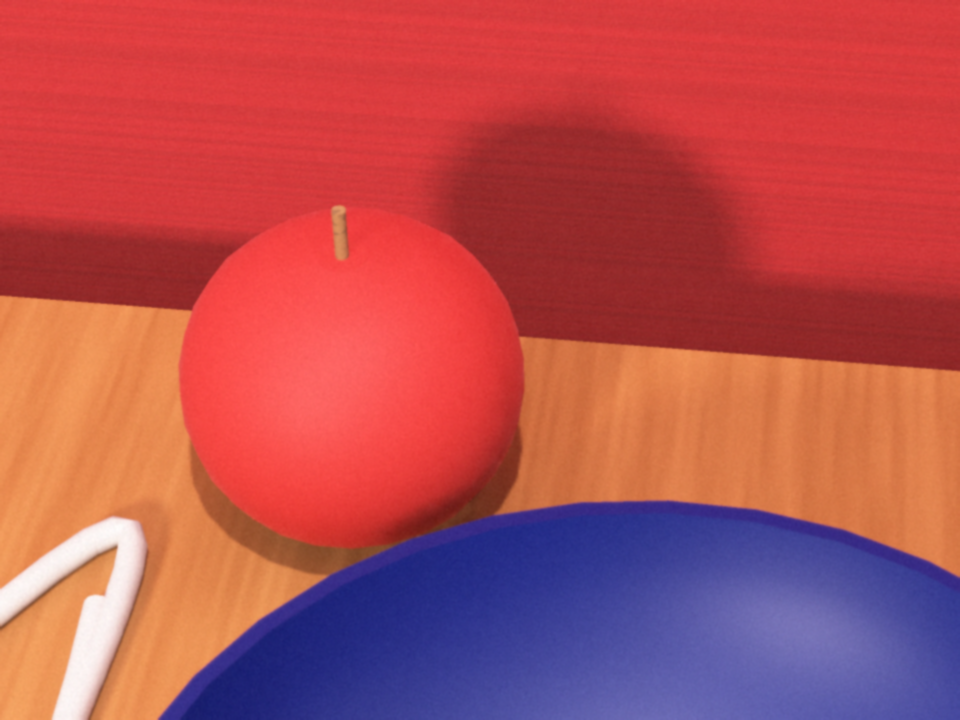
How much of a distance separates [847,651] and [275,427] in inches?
4.05

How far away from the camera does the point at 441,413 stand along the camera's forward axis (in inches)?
15.85

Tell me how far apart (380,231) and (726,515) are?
0.265 ft

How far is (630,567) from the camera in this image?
391mm

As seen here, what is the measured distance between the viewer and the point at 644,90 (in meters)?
0.50

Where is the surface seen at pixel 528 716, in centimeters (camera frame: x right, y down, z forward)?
(0.8, 5.9, 38.9)

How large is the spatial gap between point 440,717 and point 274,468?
5.3cm

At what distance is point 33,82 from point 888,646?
244 mm

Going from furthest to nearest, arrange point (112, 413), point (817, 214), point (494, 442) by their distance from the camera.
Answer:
point (817, 214) → point (112, 413) → point (494, 442)

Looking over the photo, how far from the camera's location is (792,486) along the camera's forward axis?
1.462 feet

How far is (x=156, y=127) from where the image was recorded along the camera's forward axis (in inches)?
20.77

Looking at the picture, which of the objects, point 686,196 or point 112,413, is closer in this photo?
point 112,413

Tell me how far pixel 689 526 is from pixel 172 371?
0.13 metres

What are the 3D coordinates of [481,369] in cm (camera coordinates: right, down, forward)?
(0.0, 0.2, 40.8)

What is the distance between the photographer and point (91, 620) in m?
0.42

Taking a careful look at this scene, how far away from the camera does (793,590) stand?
0.39 metres

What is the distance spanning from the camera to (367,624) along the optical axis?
1.252 feet

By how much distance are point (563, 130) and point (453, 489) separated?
12.5 centimetres

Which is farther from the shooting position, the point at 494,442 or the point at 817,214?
the point at 817,214

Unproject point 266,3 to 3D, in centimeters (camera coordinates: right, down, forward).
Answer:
(-4.6, -7.6, 50.0)

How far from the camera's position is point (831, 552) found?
15.06 inches

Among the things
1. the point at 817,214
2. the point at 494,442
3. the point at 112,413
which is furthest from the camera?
the point at 817,214

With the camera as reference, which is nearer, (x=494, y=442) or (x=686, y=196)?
(x=494, y=442)
